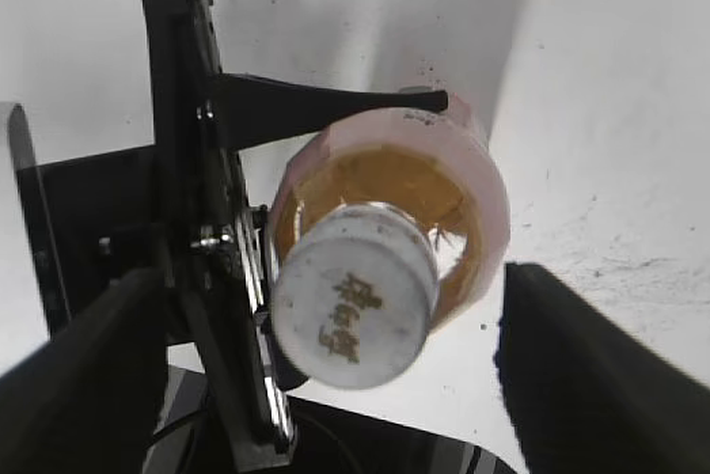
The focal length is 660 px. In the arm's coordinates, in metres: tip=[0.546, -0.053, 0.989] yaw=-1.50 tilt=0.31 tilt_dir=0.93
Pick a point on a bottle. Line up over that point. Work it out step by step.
Bottle: pixel (390, 213)
Spot straight below the gripper: (335, 315)
Gap right in the picture ≈ 0.008 m
Gap up in the picture ≈ 0.015 m
Picture right, in the arm's axes = (cos(yaw), sin(yaw)) = (cos(-1.50), sin(-1.50)) = (0.071, -0.997)
Picture up, in the arm's axes = (-sin(yaw), cos(yaw)) = (0.997, 0.071)
Move = gap right × picture right + gap up × picture up = 0.008 × (0.071, -0.997) + 0.015 × (0.997, 0.071) = (0.016, -0.007) m
Goal = tip + move = (0.546, -0.053) + (0.016, -0.007) = (0.562, -0.060) m
Distance to move = √(0.016² + (-0.007)²) = 0.017 m
Lined up already (within 0.02 m)? 0.017 < 0.02, so yes
